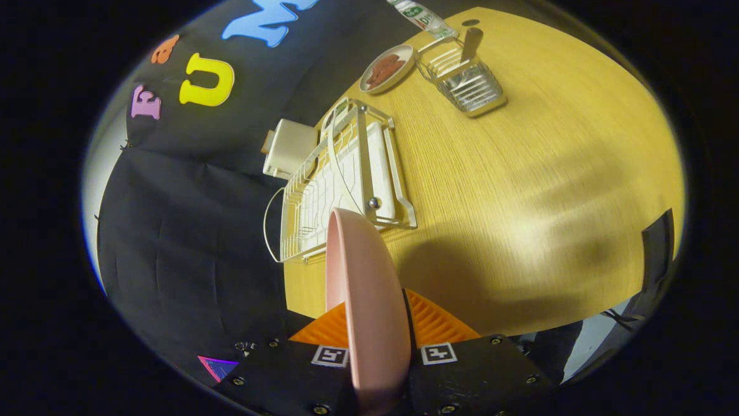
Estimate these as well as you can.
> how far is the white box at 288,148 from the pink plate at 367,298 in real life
around 23.5 inches
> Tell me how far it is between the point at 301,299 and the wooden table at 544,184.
around 24.9 inches
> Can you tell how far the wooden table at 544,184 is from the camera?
around 5.8 inches
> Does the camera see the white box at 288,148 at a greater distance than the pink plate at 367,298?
yes
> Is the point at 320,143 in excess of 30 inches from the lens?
no
